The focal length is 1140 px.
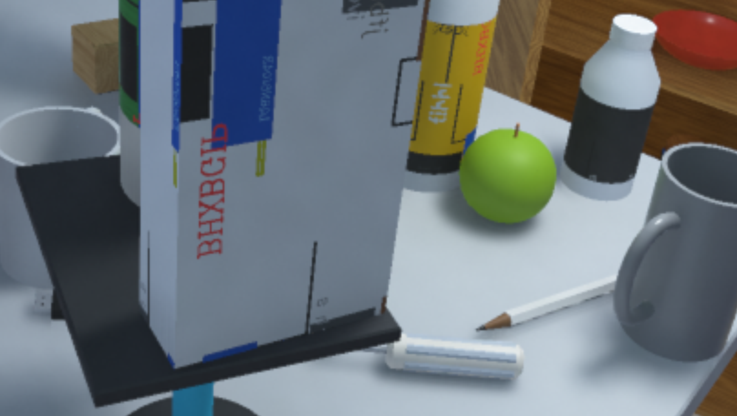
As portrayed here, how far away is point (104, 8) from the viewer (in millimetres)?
985

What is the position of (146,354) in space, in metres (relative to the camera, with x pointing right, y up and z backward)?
(-0.082, -0.054, -0.433)

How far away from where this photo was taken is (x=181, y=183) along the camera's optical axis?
38.2cm

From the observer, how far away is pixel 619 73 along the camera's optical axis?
30.04 inches

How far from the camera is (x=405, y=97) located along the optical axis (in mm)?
409

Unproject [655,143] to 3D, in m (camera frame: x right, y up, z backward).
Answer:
(0.493, 0.111, -1.916)

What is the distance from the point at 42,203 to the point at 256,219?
14.3cm

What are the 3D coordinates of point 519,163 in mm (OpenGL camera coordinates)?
(98, 29, -736)

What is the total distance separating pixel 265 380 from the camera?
622 millimetres

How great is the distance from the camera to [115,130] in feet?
2.187

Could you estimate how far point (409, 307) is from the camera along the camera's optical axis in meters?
0.687

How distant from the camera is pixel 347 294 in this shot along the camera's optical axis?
44.9cm

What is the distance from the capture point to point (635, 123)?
0.778 m
